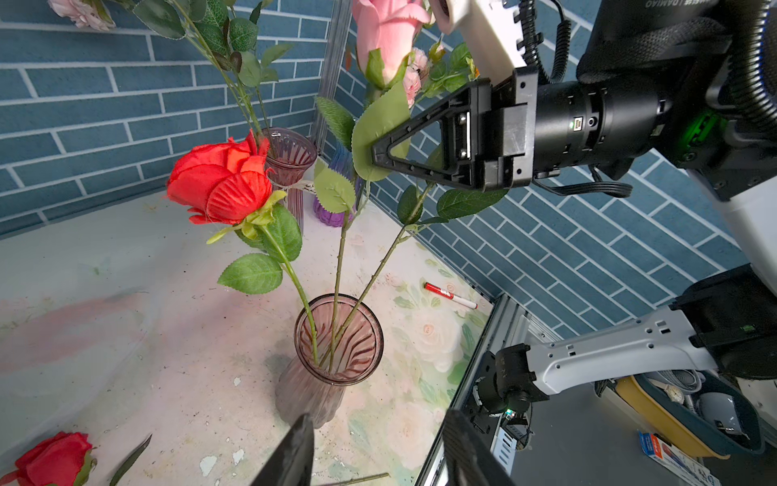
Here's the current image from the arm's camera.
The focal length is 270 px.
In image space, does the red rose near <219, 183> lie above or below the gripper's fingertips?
above
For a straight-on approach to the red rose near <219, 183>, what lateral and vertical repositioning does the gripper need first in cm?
left: 9.3, up: 5.6
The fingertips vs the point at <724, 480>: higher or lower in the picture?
higher
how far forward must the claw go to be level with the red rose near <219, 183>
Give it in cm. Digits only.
10.7
